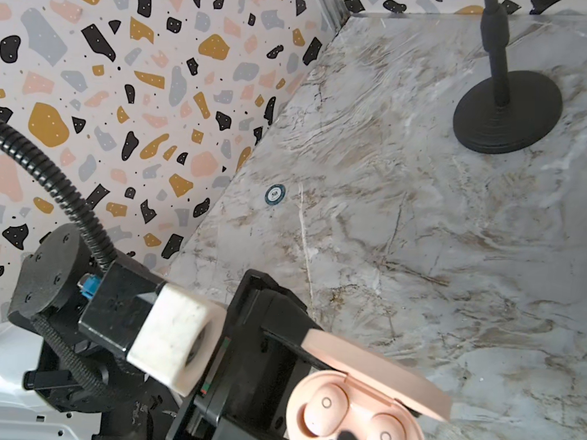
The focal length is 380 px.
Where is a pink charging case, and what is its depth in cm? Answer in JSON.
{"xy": [379, 388], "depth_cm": 14.3}
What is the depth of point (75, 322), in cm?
21.5
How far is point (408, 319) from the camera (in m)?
0.45
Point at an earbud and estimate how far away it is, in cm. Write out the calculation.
Position in the image: (327, 407)
Endpoints: (309, 431), (341, 390)
Span in the image = √((341 - 309)² + (431 - 390)²) = 52 px
Real span ≈ 2.2 cm
Depth = focal length · real span / span in the image = 380 · 2.2 / 52 = 16.1 cm
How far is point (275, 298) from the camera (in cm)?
20.1
